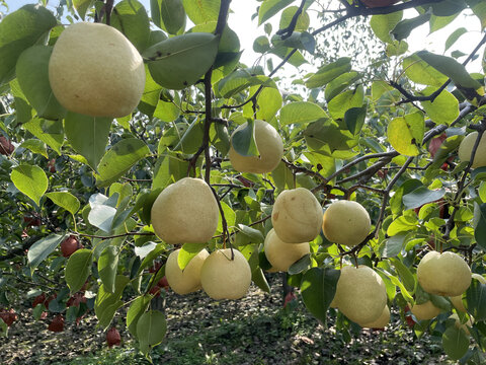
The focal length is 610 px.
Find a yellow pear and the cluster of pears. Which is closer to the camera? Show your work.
Yellow pear: pixel (96, 71), depth ≈ 58.5 cm
Cluster of pears: pixel (197, 227), depth ≈ 77.4 cm
Depths: 58.5 < 77.4
Closer: yellow pear
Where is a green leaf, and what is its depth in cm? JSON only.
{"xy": [181, 59], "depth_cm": 67.6}
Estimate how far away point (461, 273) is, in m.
1.054
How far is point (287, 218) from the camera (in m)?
0.956
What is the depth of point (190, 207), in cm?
77.3
